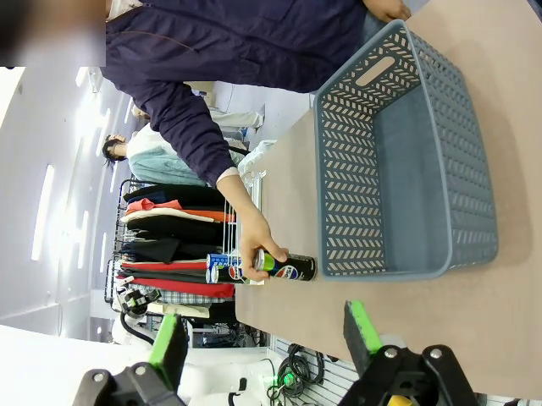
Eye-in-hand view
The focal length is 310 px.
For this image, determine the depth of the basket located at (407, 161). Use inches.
about 19.1 in
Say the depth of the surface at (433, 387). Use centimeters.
about 8.2 cm
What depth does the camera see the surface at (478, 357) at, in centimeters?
about 32.0 cm
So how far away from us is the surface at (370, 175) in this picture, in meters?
about 0.517 m
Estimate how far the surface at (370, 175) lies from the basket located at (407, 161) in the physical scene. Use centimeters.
about 7.1 cm
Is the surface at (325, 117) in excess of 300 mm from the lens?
yes
